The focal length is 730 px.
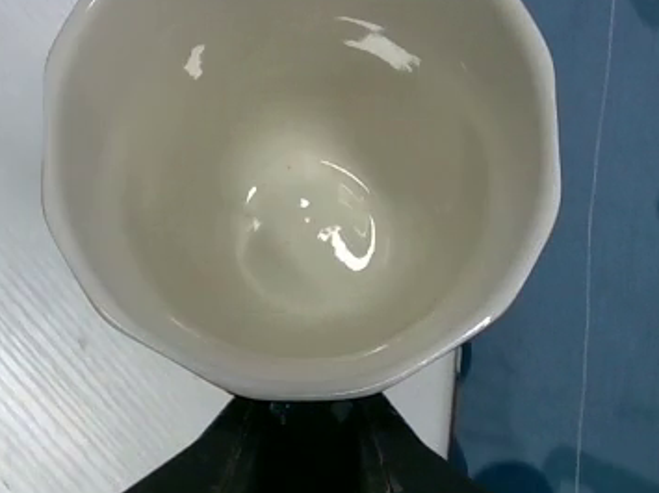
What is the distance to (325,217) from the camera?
0.463 ft

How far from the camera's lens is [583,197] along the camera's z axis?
0.266 metres

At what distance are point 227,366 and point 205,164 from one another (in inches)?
1.59

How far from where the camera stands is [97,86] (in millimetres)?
119

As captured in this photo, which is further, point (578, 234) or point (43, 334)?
point (578, 234)

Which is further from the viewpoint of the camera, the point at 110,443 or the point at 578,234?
the point at 578,234

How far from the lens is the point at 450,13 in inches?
4.99

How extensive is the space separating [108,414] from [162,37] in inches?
6.13

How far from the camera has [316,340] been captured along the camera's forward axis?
0.413ft

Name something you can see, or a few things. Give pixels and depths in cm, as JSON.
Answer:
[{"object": "mug", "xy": [301, 141], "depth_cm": 14.4}]

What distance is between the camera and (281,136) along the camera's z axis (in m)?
0.143

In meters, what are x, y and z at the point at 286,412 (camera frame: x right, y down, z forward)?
(-0.007, 0.028, 0.121)

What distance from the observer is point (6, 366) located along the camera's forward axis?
23.8 centimetres

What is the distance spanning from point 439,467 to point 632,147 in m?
0.209

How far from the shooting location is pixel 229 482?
3.51 inches

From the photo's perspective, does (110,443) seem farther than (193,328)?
Yes

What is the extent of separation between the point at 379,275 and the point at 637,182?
6.70 inches

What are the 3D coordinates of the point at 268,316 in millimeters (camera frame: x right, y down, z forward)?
(-11, 13, 132)
